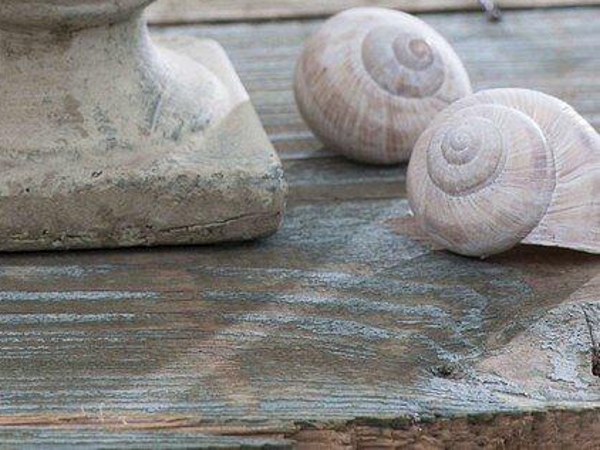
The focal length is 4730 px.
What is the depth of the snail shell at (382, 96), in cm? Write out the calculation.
Edges: (431, 26), (321, 143)
Actual span ≈ 3.9 cm
Apparent span = sqrt((431 - 321)^2 + (143 - 26)^2) = 161 px
Depth = focal length * actual span / apparent span = 4730 * 3.9 / 161 = 114.6 cm
